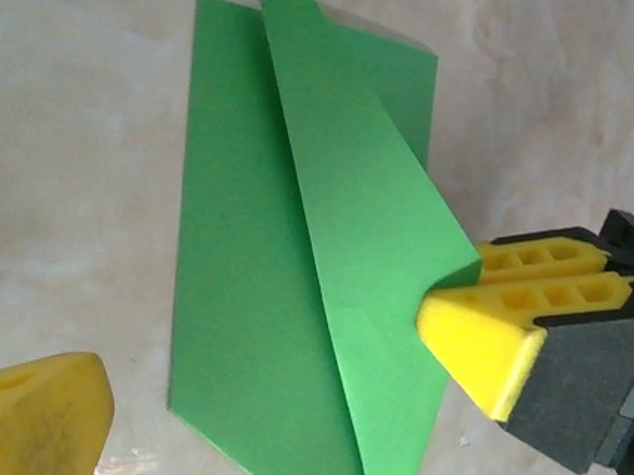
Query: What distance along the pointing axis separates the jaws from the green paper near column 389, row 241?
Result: 75 millimeters
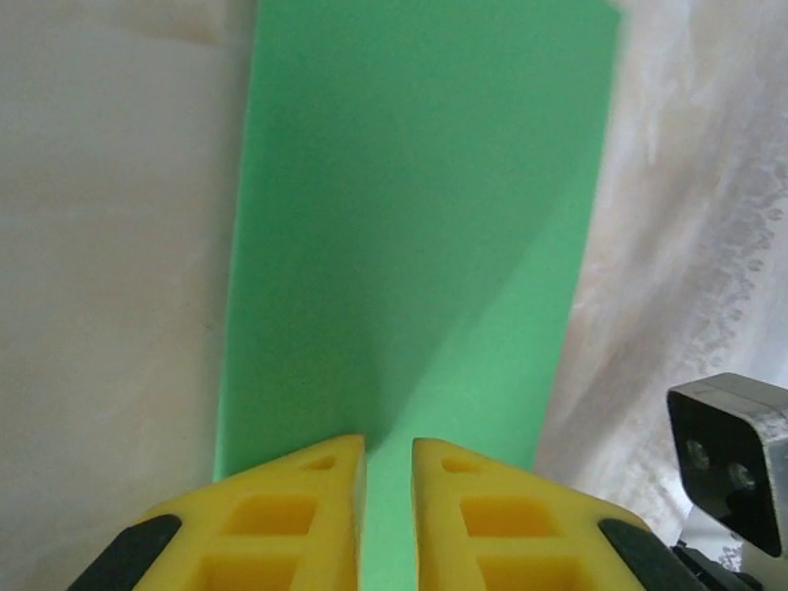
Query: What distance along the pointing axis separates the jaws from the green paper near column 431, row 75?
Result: 26 millimeters
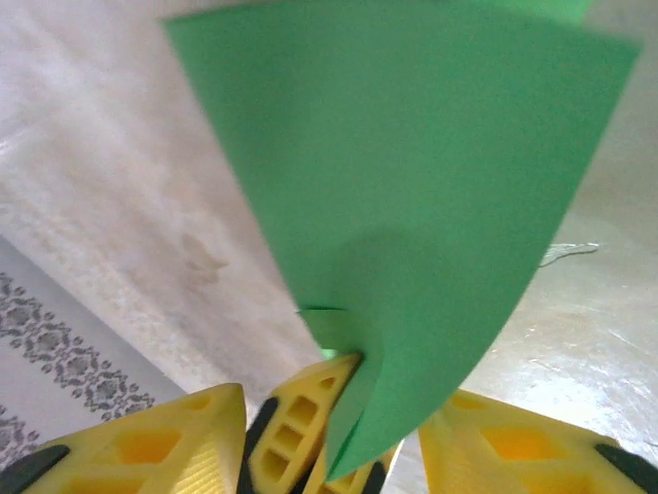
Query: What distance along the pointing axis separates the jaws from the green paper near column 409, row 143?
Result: 18 millimeters
